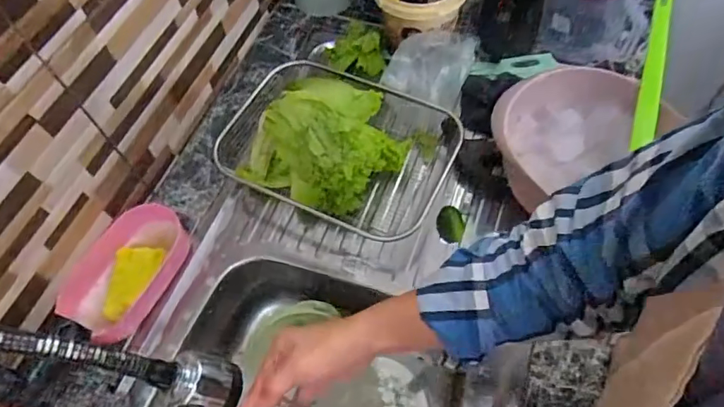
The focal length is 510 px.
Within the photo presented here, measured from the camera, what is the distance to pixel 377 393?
0.591 metres

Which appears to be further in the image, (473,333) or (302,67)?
(302,67)

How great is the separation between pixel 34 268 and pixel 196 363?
0.264m

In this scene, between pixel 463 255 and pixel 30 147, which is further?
pixel 30 147

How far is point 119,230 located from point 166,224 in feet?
0.175

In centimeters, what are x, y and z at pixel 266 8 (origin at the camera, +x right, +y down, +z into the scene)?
(-15.1, -30.9, 80.9)

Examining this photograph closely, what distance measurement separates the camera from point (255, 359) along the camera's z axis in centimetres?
62.7

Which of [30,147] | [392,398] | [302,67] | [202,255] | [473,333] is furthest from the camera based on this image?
[302,67]

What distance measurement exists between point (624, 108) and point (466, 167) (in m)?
0.206

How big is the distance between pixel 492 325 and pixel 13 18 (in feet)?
1.600

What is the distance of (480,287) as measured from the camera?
1.397 feet

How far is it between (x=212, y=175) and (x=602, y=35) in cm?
62.1

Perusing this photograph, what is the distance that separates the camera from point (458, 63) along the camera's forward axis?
689 mm

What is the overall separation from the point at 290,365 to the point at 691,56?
3.422 ft

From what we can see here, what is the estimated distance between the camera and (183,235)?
2.143ft

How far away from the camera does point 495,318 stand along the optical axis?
1.391ft

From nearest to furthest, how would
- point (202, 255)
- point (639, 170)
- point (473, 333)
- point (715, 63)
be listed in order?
point (639, 170) → point (473, 333) → point (202, 255) → point (715, 63)

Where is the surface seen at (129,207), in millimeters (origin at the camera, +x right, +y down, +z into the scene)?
(-290, 5, 651)

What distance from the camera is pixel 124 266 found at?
62.4 centimetres

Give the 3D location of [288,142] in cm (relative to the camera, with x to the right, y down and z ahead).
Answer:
(-8.9, -7.4, 62.7)

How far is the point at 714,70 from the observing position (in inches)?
41.44

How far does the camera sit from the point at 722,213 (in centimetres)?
24.6

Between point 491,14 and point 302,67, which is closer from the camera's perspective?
point 302,67
